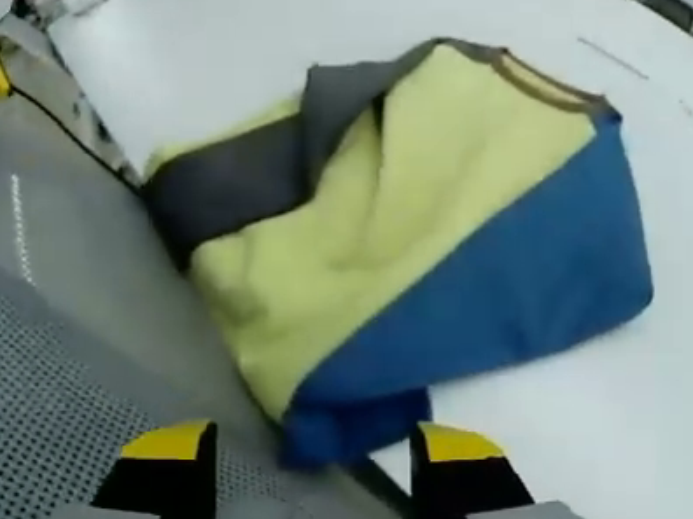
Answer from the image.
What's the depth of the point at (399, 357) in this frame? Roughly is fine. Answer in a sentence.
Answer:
Seen from the camera, the point at (399, 357) lies at a depth of 17cm.
